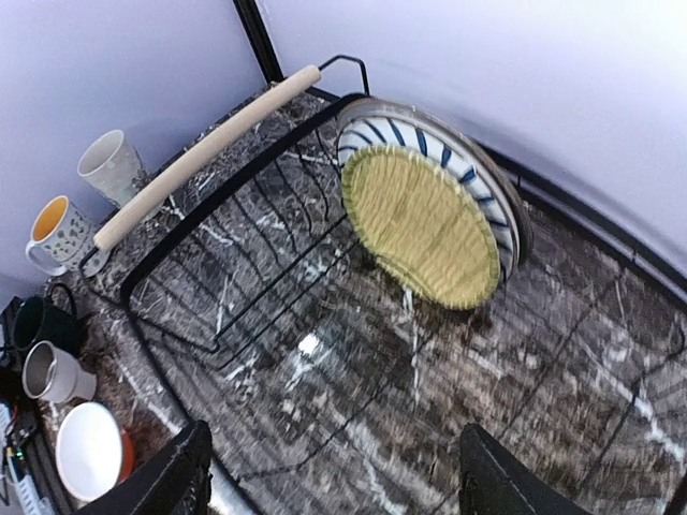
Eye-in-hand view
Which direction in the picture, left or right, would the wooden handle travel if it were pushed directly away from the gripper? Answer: left
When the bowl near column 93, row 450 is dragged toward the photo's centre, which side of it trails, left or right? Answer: left
